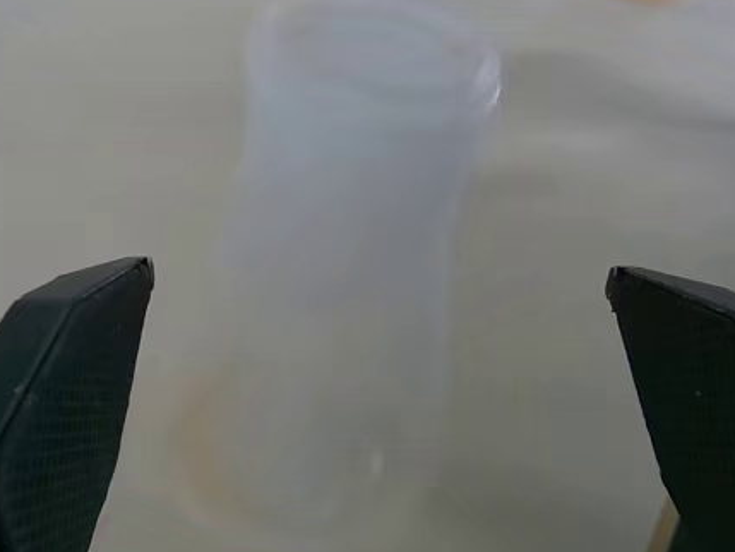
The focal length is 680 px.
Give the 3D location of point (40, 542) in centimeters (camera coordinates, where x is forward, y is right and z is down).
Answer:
(6.3, -3.1, 2.5)

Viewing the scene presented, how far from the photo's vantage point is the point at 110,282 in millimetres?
81

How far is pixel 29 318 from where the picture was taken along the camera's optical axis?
0.069m

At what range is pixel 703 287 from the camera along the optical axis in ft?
0.282

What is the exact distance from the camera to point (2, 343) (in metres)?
0.066

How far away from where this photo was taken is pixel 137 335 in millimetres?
94

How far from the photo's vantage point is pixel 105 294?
3.08 inches

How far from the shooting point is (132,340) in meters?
0.091

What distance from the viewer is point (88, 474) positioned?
74 mm

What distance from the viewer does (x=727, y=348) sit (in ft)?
0.246
